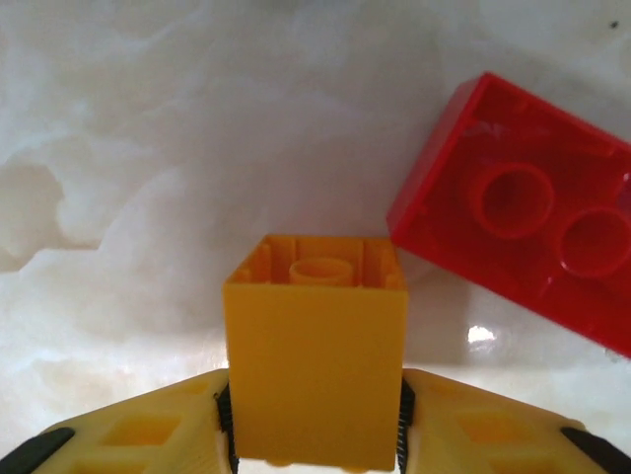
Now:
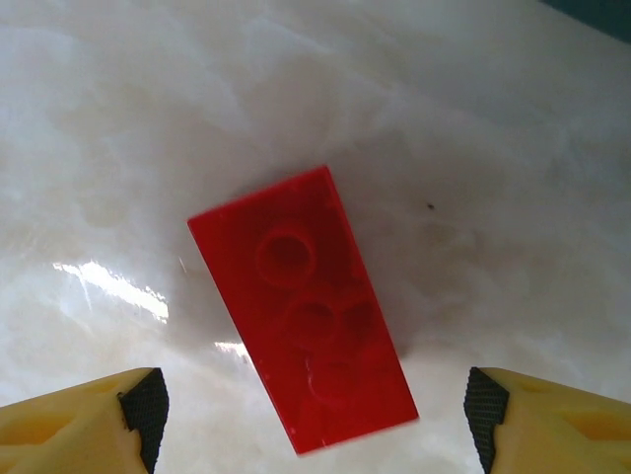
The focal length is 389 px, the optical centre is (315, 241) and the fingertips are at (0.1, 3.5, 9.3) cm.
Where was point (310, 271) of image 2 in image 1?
[550, 191]
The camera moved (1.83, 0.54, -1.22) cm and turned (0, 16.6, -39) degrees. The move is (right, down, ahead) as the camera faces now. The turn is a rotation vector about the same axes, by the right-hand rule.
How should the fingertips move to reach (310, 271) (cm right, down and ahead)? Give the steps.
Match in image 1: (550, 191)
Lens distortion: small
Corrected for the turn = (550, 191) rotated by (0, -16.6, 39) degrees = (405, 303)
Parallax in x = 405 - 310 = 95 px
Pixels from centre = 405 - 315 = 90 px
Depth = (focal length * move right - pixels from centre * move ahead) / parallax = (389 * 1.83 - 90 * (-1.22)) / 95 = (711.87 - (-109.8)) / 95 = 821.67 / 95 = 8.6 cm
Right of the camera = (x - centre x) * depth / focal length = (310 - 315) * 8.6 / 389 = -0.1 cm
Down from the camera = (y - centre y) * depth / focal length = (271 - 241) * 8.6 / 389 = 0.7 cm
Offset = (right, down, depth) - fingertips = (-0.1, 0.7, 8.6) - (0.1, 3.5, 9.3) = (-0.2, -2.8, -0.7) cm
Between the fingers? no
